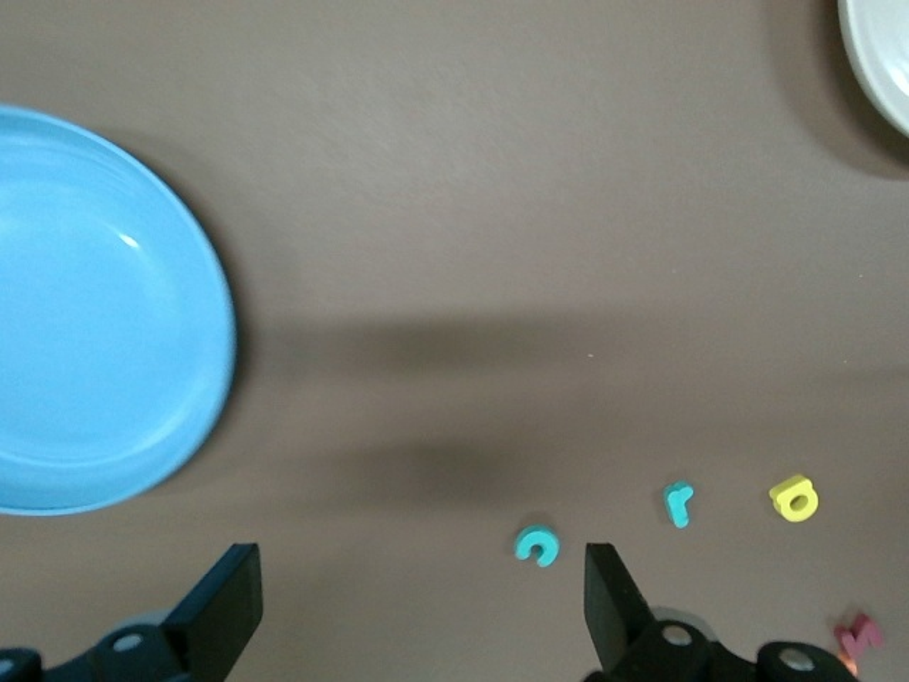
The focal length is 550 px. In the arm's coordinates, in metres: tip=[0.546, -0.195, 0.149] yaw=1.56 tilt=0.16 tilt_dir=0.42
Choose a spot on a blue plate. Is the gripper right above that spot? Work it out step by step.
Blue plate: pixel (118, 334)
Spot straight below the gripper: (422, 395)
Gap right in the image ~ -0.158 m
Gap up in the image ~ 0.042 m
Image right, in the arm's axes = (cos(yaw), sin(yaw)) = (cos(1.56), sin(1.56)) = (0.011, 1.000)
Image up, in the arm's axes = (-sin(yaw), cos(yaw)) = (-1.000, 0.011)
Move = gap right * image right + gap up * image up = -0.158 * (0.011, 1.000) + 0.042 * (-1.000, 0.011) = (-0.044, -0.158) m
Goal = tip + move = (0.546, -0.195) + (-0.044, -0.158) = (0.502, -0.353) m
Distance to move = sqrt((-0.044)**2 + (-0.158)**2) = 0.164 m
Lined up (within 0.02 m)? 0.164 >= 0.02, so no
